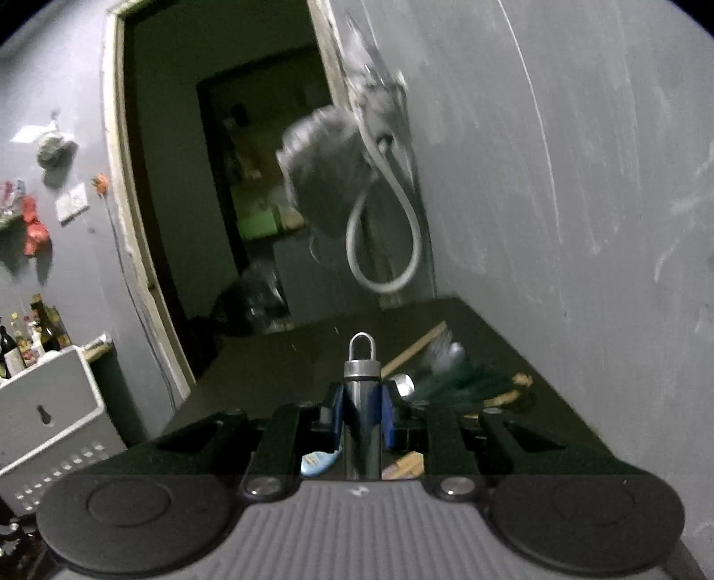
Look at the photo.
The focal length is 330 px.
**Give me the depth of pixel [403, 564].**
around 3.7 cm

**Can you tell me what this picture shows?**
A robot gripper holds a metal utensil upright in front of a dark surface with other utensils on it, in a grey-walled room with an opening into another room.

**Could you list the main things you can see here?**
I can see a gripper, utensils, a dark surface, a pale basket, bottles, a white hose, a hanging plastic bag, a door frame and grey walls.

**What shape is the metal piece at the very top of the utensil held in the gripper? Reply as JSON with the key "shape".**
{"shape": "loop"}

**distance from camera to pixel [342, 223]?**
around 73.4 cm

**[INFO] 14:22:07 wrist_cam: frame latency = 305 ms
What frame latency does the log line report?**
The log line reports a frame latency of 305 ms.

